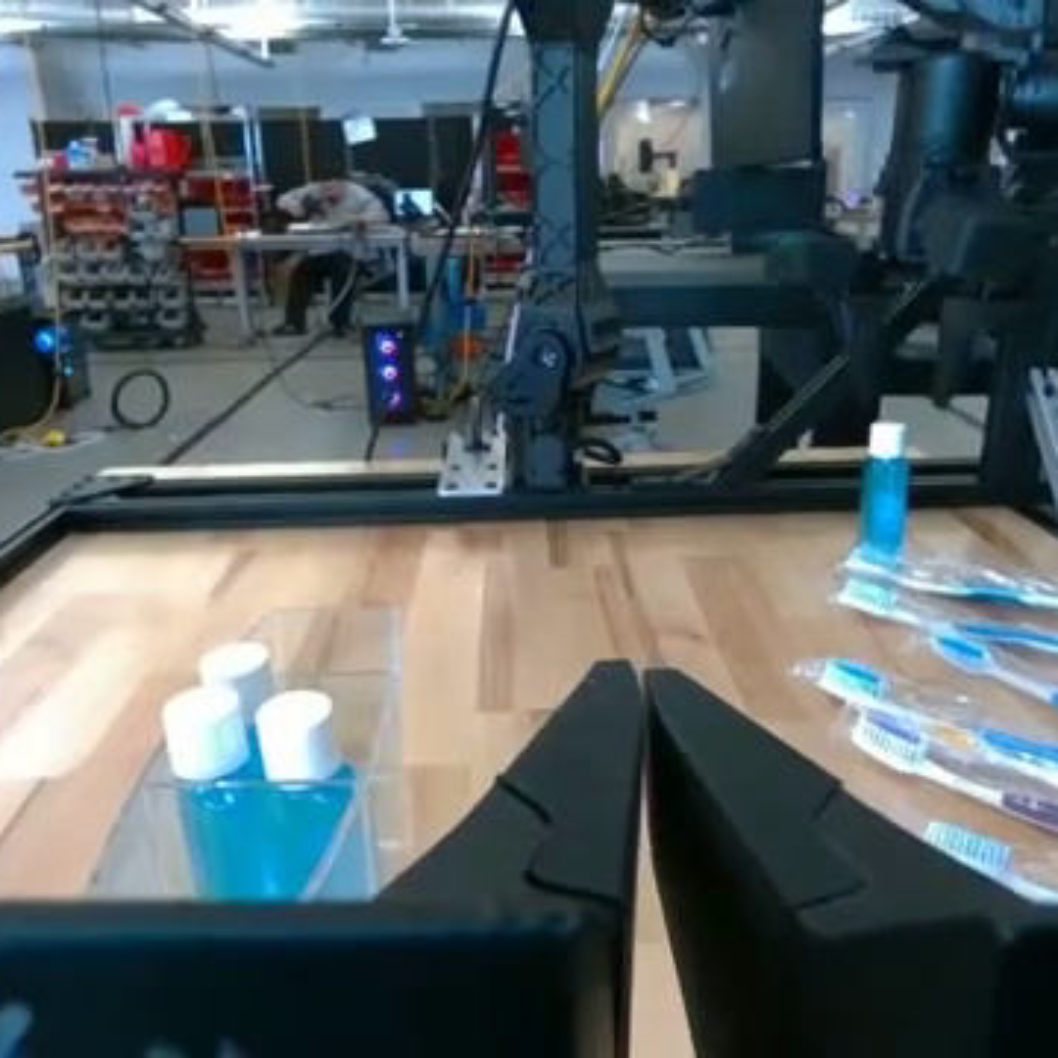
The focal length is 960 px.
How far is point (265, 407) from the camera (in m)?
3.98
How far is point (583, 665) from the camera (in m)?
0.52
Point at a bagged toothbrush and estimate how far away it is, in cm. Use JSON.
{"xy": [927, 612], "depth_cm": 57.0}
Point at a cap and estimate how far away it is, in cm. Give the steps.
Position in the image: (298, 715)
Opposite edges: (298, 692), (298, 780)
Apparent span = 780 - 692 = 88 px
True span ~ 2.6 cm
Distance from the camera = focal length * true span / apparent span = 960 * 2.6 / 88 = 28.4 cm
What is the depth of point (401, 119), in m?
4.19
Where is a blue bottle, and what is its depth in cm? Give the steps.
Position in the image: (312, 777)
Opposite edges: (278, 805), (359, 788)
Apparent span = sqrt((359 - 278)**2 + (805 - 788)**2) = 83 px
True span ~ 2.5 cm
Distance from the camera = focal length * true span / apparent span = 960 * 2.5 / 83 = 28.9 cm
